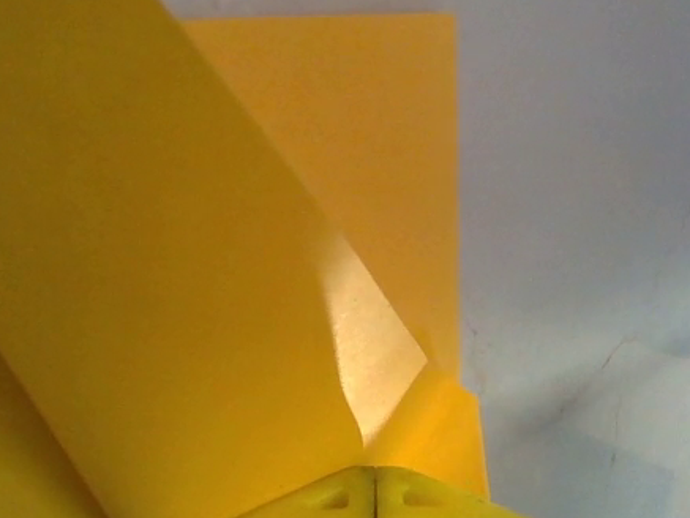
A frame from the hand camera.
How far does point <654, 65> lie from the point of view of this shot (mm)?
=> 140 mm
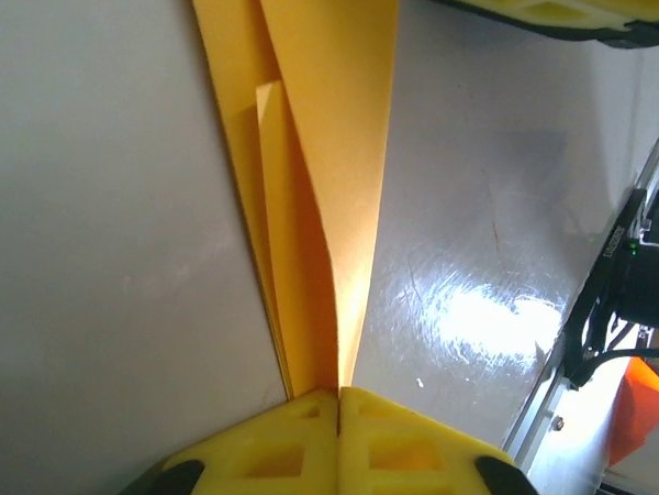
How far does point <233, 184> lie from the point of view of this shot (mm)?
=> 66 mm
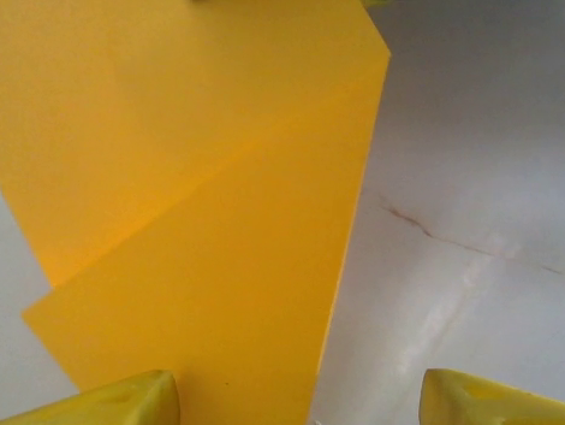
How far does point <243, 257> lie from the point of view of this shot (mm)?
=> 105 mm
